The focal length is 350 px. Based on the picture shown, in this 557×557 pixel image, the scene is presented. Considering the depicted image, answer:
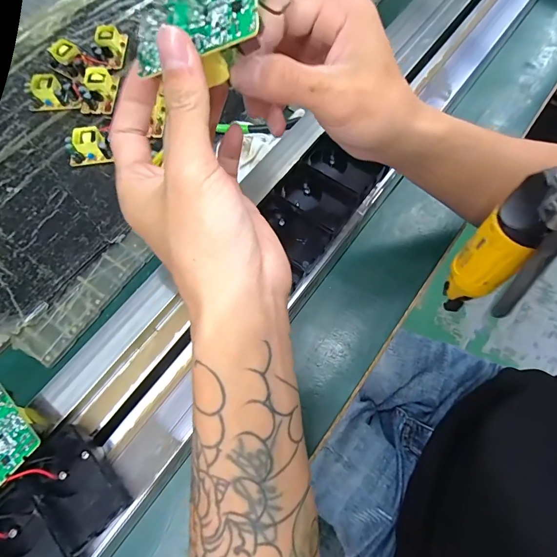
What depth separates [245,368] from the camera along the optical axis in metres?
0.166

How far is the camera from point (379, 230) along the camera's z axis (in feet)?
1.274

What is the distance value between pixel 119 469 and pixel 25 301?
19.9cm

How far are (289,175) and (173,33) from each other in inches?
7.60

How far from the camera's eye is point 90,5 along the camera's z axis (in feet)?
1.621

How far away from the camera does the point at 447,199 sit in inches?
11.60

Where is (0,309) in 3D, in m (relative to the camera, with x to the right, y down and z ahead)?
(-0.268, 0.030, 0.336)

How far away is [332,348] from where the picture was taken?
340 millimetres

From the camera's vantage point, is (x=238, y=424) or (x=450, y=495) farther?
(x=450, y=495)

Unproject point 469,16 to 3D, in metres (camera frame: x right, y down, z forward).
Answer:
(0.237, -0.323, 0.430)

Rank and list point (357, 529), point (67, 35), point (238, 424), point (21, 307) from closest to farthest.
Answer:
point (238, 424)
point (21, 307)
point (357, 529)
point (67, 35)

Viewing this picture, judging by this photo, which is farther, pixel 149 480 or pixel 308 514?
pixel 149 480

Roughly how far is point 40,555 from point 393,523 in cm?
32.3

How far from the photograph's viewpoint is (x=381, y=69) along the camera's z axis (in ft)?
0.647

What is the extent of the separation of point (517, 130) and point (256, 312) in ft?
1.513

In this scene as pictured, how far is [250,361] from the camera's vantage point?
167mm

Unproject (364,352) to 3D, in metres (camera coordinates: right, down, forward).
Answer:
(0.084, 0.072, 0.339)

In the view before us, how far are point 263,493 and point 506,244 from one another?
18.3 centimetres

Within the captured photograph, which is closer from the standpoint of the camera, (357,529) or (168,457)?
(168,457)

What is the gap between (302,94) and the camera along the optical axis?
0.185 metres

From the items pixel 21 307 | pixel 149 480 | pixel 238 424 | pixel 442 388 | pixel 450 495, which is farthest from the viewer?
pixel 442 388

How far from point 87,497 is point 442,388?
38.3 centimetres

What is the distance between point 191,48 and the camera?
0.494ft
